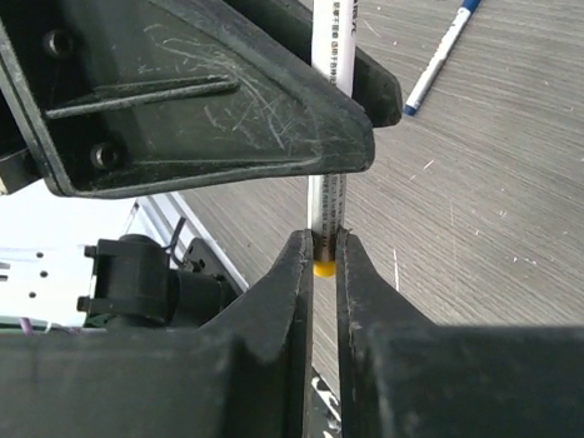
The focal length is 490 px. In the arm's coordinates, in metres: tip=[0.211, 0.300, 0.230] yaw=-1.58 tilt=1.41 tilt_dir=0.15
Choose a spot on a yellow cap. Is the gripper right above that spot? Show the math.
Yellow cap: at (324, 269)
Going straight down, the gripper lands at: (322, 239)
Gap right in the picture ≈ 0.002 m
Gap up in the picture ≈ -0.010 m
Picture right, in the arm's axes = (cos(yaw), sin(yaw)) = (cos(-1.58), sin(-1.58)) = (-0.009, -1.000)
Picture up, in the arm's axes = (-sin(yaw), cos(yaw)) = (1.000, -0.009)
Move = gap right × picture right + gap up × picture up = 0.002 × (-0.009, -1.000) + (-0.010) × (1.000, -0.009) = (-0.010, -0.002) m
Target = tip + move = (0.211, 0.300) + (-0.010, -0.002) = (0.201, 0.298) m
Distance to move = √((-0.010)² + (-0.002)²) = 0.010 m
Lined up (within 0.02 m)? 0.010 < 0.02, so yes
